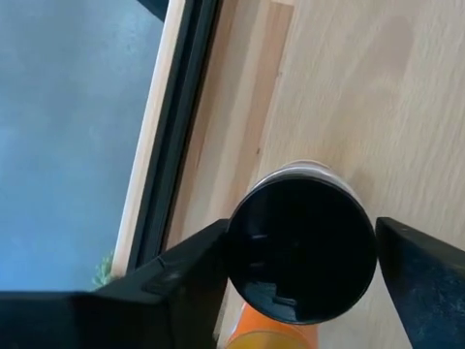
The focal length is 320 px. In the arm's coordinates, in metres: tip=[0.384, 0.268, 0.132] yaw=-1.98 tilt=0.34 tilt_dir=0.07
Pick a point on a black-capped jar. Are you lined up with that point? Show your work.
Black-capped jar: pixel (301, 244)
Where the gripper would land: (306, 231)
Offset right in the picture ≈ 0.001 m
Offset up in the picture ≈ 0.002 m
Picture right, in the arm's axes = (cos(yaw), sin(yaw)) = (cos(-1.98), sin(-1.98)) = (-0.398, -0.917)
Picture up, in the arm's axes = (-sin(yaw), cos(yaw)) = (0.917, -0.398)
Move = offset right × picture right + offset up × picture up = 0.001 × (-0.398, -0.917) + 0.002 × (0.917, -0.398) = (0.001, -0.002) m
Goal = tip + move = (0.384, 0.268) + (0.001, -0.002) = (0.385, 0.266) m
Distance to move = √(0.001² + (-0.002)²) = 0.002 m
Lined up (within 0.02 m)? 0.002 < 0.02, so yes
